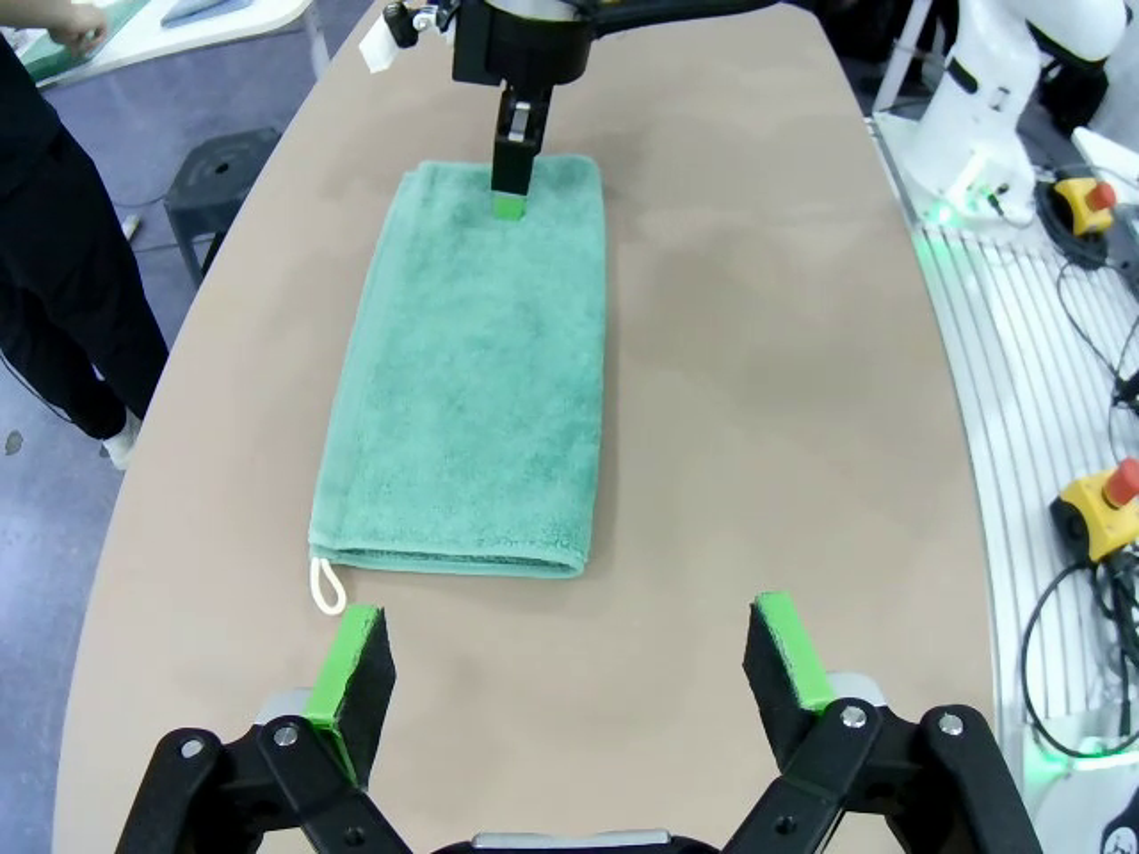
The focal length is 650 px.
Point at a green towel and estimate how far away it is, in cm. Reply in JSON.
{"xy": [465, 440], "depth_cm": 40.2}
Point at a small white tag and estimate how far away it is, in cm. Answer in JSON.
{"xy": [378, 45], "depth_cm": 36.8}
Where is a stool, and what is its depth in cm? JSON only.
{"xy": [216, 177], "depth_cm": 123.5}
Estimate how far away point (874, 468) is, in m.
0.394
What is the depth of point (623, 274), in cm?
46.6
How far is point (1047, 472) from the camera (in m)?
0.545
